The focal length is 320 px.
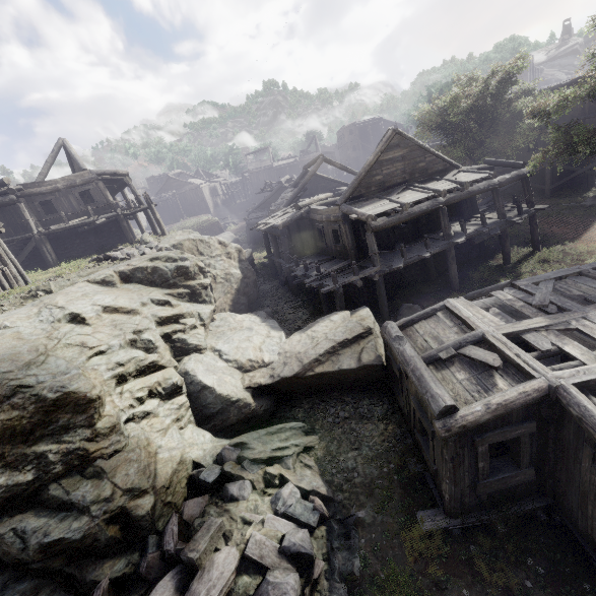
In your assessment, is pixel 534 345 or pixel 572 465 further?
pixel 534 345

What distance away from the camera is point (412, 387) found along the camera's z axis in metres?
8.76

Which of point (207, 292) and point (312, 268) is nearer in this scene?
point (207, 292)

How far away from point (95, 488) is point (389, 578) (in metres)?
6.73

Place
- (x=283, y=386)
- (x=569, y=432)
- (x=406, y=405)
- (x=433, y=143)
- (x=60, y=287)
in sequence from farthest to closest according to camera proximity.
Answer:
(x=433, y=143) → (x=60, y=287) → (x=283, y=386) → (x=406, y=405) → (x=569, y=432)

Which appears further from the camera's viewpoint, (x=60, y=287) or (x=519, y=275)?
(x=519, y=275)

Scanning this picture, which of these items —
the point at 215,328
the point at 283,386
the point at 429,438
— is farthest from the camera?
the point at 215,328

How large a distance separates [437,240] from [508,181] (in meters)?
5.40

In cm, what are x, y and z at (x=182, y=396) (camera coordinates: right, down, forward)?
(-396, 336, 1121)

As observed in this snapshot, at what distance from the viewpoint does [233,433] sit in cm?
1149

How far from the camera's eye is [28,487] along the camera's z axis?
747cm

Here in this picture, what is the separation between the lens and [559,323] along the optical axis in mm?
8395

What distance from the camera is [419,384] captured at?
311 inches

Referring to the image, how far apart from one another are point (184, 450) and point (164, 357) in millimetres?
3174

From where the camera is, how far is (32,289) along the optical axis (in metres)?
12.4

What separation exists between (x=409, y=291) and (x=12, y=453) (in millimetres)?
17322

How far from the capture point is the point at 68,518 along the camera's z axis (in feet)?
24.2

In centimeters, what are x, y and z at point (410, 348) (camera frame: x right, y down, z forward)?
(320, 143, 922)

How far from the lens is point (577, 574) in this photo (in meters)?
6.44

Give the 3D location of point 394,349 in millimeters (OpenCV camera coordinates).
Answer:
(2876, 1535, 9691)

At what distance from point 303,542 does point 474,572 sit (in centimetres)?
360

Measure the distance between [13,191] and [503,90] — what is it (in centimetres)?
3526

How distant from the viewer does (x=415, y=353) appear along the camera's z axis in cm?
896
